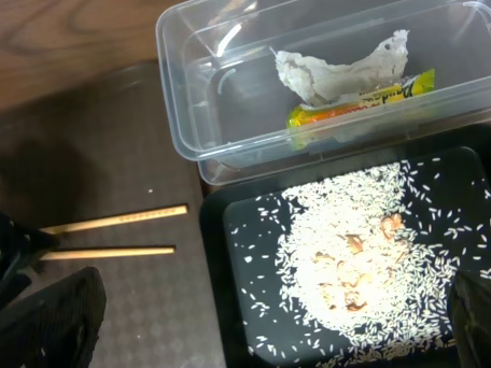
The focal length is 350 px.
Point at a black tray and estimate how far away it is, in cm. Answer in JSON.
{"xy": [486, 142], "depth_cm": 30.5}
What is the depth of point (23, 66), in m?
0.422
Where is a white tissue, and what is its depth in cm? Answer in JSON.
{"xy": [319, 81], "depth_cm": 33.0}
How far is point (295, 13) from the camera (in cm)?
34.6
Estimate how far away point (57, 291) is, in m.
0.077
